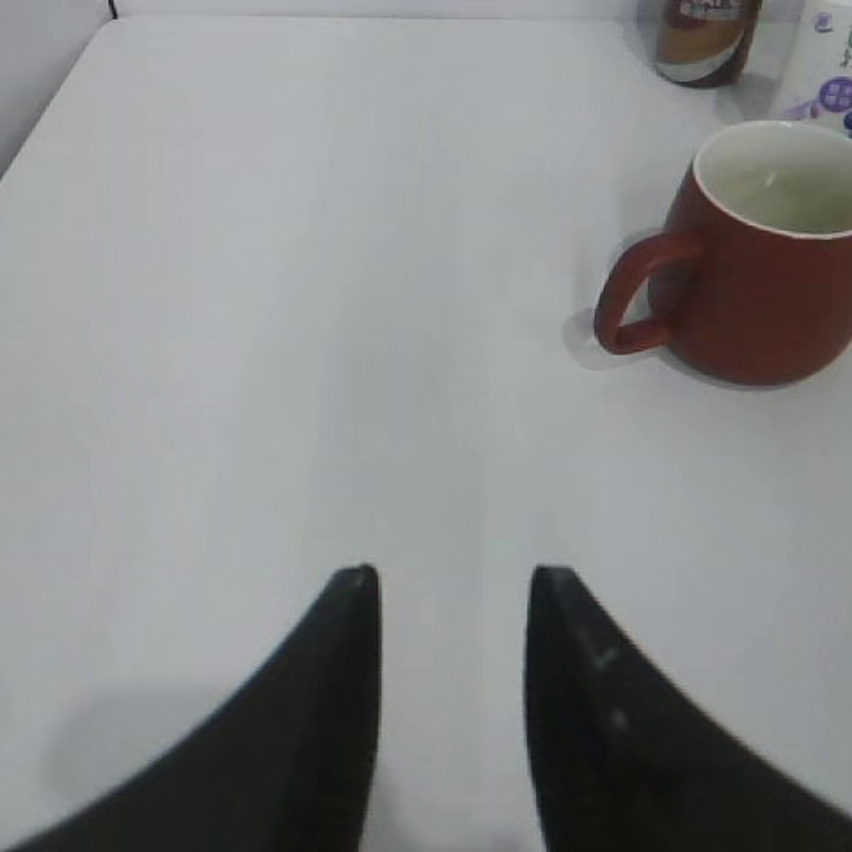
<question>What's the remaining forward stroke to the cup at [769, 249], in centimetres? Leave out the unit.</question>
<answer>22.6</answer>
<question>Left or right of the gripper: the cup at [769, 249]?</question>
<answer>right</answer>
